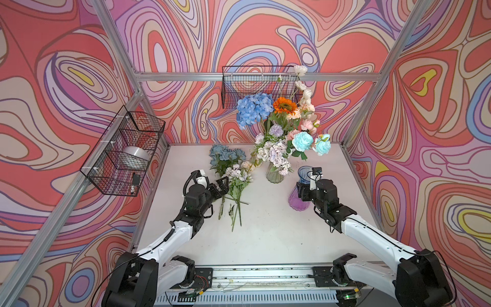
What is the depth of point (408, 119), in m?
0.79
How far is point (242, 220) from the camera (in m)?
0.91
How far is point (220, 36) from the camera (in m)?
0.83
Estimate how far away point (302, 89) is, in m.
0.78
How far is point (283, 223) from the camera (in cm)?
89.8
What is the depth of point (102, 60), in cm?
73.5
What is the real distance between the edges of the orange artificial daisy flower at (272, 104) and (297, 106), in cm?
11.4
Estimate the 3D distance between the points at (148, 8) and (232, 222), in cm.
96.0
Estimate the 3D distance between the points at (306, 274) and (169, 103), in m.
1.08
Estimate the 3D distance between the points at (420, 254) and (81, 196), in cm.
93.9
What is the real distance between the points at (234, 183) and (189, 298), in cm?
50.4
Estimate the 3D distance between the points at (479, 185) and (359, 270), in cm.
42.2
